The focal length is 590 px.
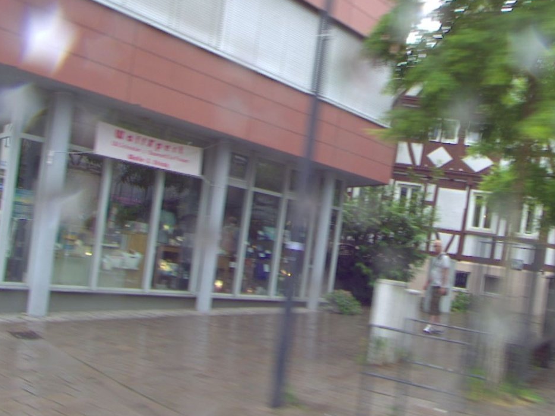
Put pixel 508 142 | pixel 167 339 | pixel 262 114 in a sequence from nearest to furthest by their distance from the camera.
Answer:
pixel 508 142
pixel 167 339
pixel 262 114

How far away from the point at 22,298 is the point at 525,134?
745cm

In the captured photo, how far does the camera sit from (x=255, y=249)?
15.2 meters

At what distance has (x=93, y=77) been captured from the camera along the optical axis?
8888 millimetres

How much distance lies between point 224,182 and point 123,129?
6.68ft

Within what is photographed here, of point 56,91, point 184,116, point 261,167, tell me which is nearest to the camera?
point 56,91

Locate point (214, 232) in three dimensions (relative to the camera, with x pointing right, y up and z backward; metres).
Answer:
(-1.14, -0.45, -11.01)

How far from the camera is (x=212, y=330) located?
30.3 feet

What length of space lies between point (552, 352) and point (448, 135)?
12.0ft

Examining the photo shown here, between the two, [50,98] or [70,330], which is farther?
[50,98]

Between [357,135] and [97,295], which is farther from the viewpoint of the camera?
[357,135]

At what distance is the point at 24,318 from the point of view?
872 cm

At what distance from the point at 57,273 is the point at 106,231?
42.9 inches

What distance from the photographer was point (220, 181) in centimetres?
1106

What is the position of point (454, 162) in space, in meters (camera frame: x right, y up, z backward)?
(6.14, 1.51, -19.96)

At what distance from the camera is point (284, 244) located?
1323cm

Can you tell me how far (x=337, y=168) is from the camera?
12572 millimetres

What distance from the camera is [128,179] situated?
1558cm

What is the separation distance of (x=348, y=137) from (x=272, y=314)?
4.02 m

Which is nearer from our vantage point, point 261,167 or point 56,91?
point 56,91

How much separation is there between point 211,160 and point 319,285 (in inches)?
146

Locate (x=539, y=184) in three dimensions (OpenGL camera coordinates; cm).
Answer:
(611, 54, -1322)

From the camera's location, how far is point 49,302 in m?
9.23
